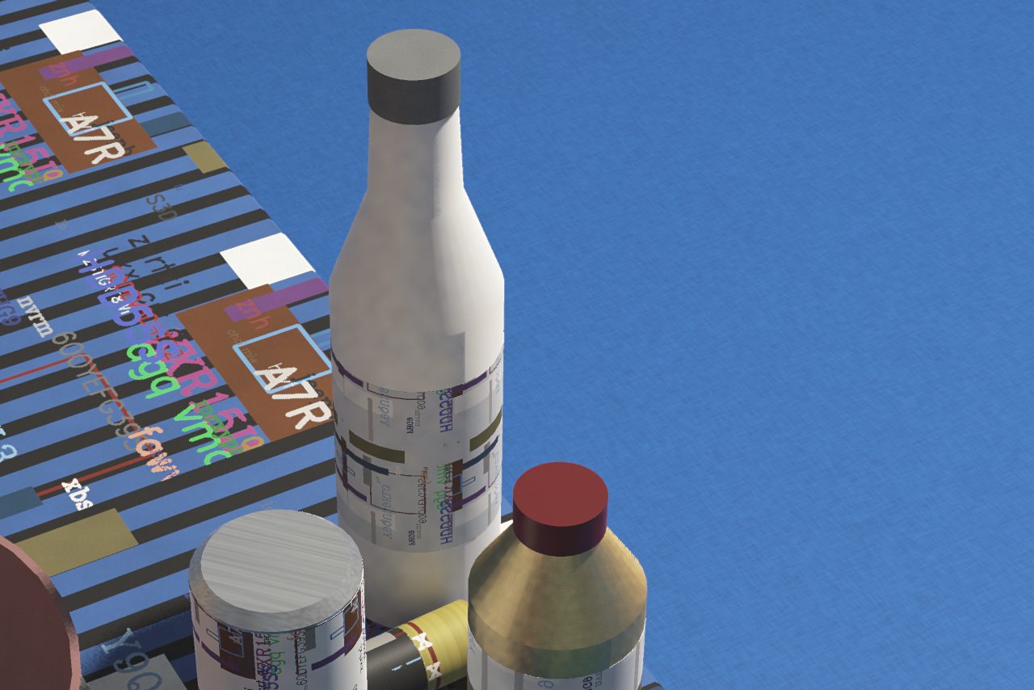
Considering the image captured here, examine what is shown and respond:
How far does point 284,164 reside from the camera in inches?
97.00

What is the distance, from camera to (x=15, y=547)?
2.972 feet

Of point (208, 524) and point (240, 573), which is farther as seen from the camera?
point (208, 524)

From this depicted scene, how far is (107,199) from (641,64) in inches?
58.88

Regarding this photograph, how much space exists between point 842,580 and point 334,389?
1.189m

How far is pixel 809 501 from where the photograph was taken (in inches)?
83.12

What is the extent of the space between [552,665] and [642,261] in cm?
154.3

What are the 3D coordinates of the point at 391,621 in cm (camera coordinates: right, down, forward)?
(-4.6, 10.1, 95.4)

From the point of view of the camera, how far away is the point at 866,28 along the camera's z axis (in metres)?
2.663

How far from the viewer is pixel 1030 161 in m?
2.485

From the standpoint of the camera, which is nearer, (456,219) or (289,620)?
(289,620)

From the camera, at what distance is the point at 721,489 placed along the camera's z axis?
212.1cm

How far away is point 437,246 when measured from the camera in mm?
858

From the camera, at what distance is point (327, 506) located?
1.006 m

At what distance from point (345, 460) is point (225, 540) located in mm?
128

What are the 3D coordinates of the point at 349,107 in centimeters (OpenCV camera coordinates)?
(-16.3, -23.1, 253.9)
